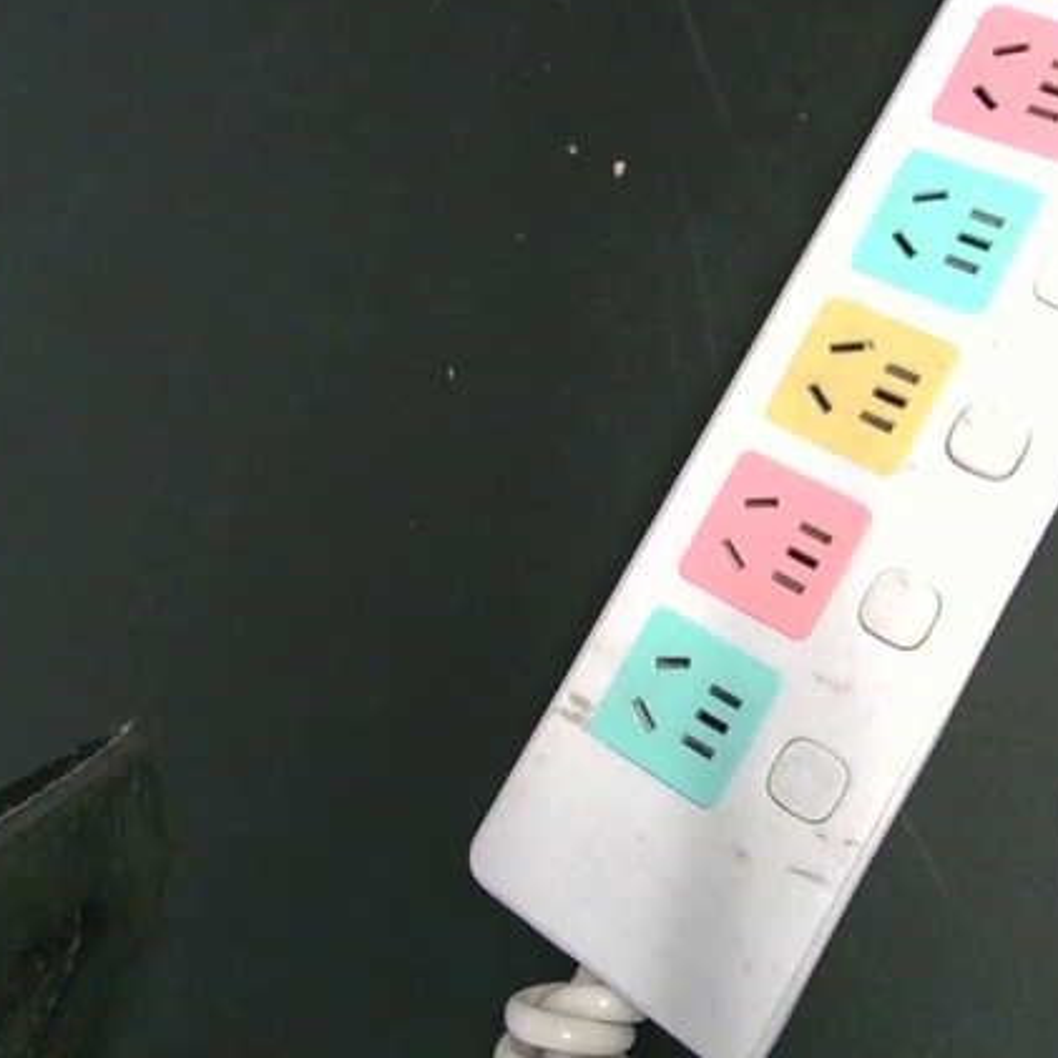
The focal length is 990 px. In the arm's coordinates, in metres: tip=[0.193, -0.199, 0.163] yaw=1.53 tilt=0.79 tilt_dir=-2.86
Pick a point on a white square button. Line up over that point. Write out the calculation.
White square button: at (898, 604)
Going straight down, the gripper lands at: (805, 782)
Gap right in the picture ≈ 0.023 m
Gap up in the picture ≈ 0.037 m
Picture right, in the arm's axes = (cos(yaw), sin(yaw)) = (cos(1.53), sin(1.53)) = (0.041, 0.999)
Picture up, in the arm's axes = (-sin(yaw), cos(yaw)) = (-0.999, 0.041)
Move = gap right * picture right + gap up * picture up = 0.023 * (0.041, 0.999) + 0.037 * (-0.999, 0.041) = (-0.036, 0.024) m
New position = tip + move = (0.193, -0.199) + (-0.036, 0.024) = (0.157, -0.175) m
Length of the move = sqrt((-0.036)^2 + 0.024^2) = 0.043 m
Lined up already (within 0.02 m)? 0.043 >= 0.02, so no
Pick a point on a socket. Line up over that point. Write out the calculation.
Socket: at (775, 541)
Going straight down, the gripper lands at: (805, 782)
Gap right in the picture ≈ -0.004 m
Gap up in the picture ≈ 0.053 m
Picture right, in the arm's axes = (cos(yaw), sin(yaw)) = (cos(1.53), sin(1.53)) = (0.041, 0.999)
Picture up, in the arm's axes = (-sin(yaw), cos(yaw)) = (-0.999, 0.041)
Move = gap right * picture right + gap up * picture up = -0.004 * (0.041, 0.999) + 0.053 * (-0.999, 0.041) = (-0.053, -0.002) m
New position = tip + move = (0.193, -0.199) + (-0.053, -0.002) = (0.140, -0.201) m
Length of the move = sqrt((-0.053)^2 + (-0.002)^2) = 0.053 m
Lined up already (within 0.02 m)? 0.053 >= 0.02, so no
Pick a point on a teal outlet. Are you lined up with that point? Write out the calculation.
Teal outlet: at (687, 704)
Going straight down, the gripper lands at: (805, 782)
Gap right in the picture ≈ -0.025 m
Gap up in the picture ≈ 0.017 m
Picture right, in the arm's axes = (cos(yaw), sin(yaw)) = (cos(1.53), sin(1.53)) = (0.041, 0.999)
Picture up, in the arm's axes = (-sin(yaw), cos(yaw)) = (-0.999, 0.041)
Move = gap right * picture right + gap up * picture up = -0.025 * (0.041, 0.999) + 0.017 * (-0.999, 0.041) = (-0.018, -0.024) m
New position = tip + move = (0.193, -0.199) + (-0.018, -0.024) = (0.175, -0.223) m
Length of the move = sqrt((-0.018)^2 + (-0.024)^2) = 0.030 m
Lined up (within 0.02 m)? 0.030 >= 0.02, so no
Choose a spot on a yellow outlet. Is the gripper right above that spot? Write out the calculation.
Yellow outlet: at (865, 380)
Going straight down, the gripper lands at: (805, 782)
Gap right in the picture ≈ 0.019 m
Gap up in the picture ≈ 0.089 m
Picture right, in the arm's axes = (cos(yaw), sin(yaw)) = (cos(1.53), sin(1.53)) = (0.041, 0.999)
Picture up, in the arm's axes = (-sin(yaw), cos(yaw)) = (-0.999, 0.041)
Move = gap right * picture right + gap up * picture up = 0.019 * (0.041, 0.999) + 0.089 * (-0.999, 0.041) = (-0.088, 0.023) m
New position = tip + move = (0.193, -0.199) + (-0.088, 0.023) = (0.105, -0.176) m
Length of the move = sqrt((-0.088)^2 + 0.023^2) = 0.091 m
Lined up (within 0.02 m)? 0.091 >= 0.02, so no
